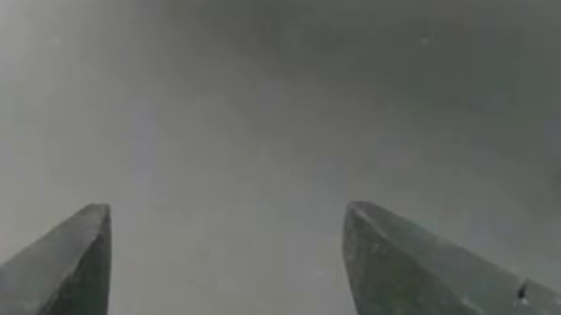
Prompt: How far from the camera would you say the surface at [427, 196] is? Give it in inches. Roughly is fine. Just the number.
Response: 9

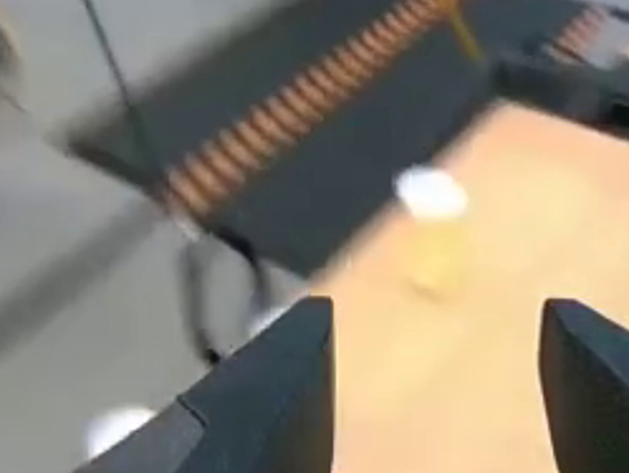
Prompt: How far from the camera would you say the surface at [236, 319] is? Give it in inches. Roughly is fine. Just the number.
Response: 65

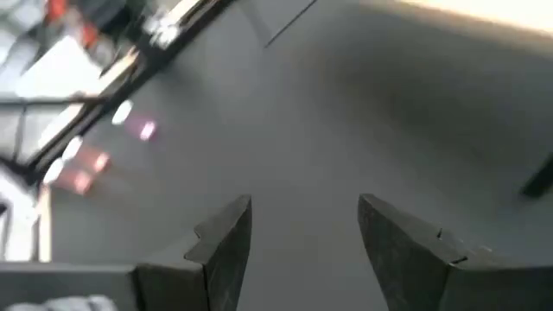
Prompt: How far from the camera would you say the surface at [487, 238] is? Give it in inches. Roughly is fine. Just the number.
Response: 8

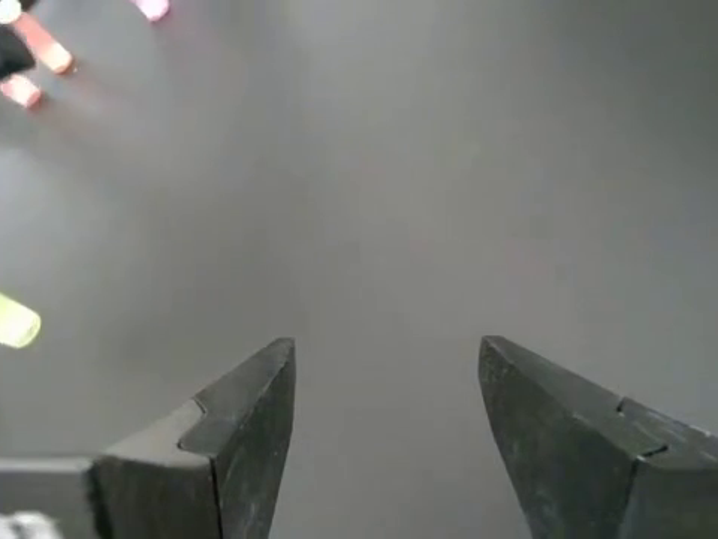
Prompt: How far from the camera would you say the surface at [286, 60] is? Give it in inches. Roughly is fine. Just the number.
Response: 13

